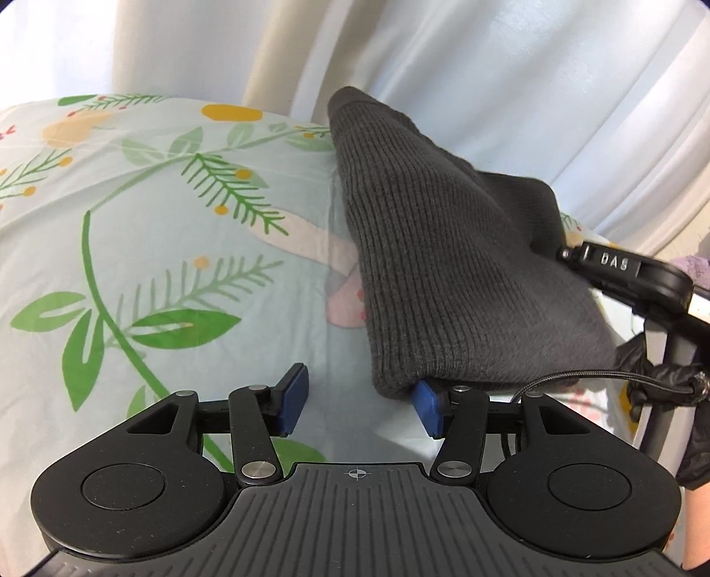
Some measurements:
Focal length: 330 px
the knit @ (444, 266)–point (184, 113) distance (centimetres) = 28.6
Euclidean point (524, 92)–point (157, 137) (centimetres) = 43.6
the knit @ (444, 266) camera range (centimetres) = 16.1
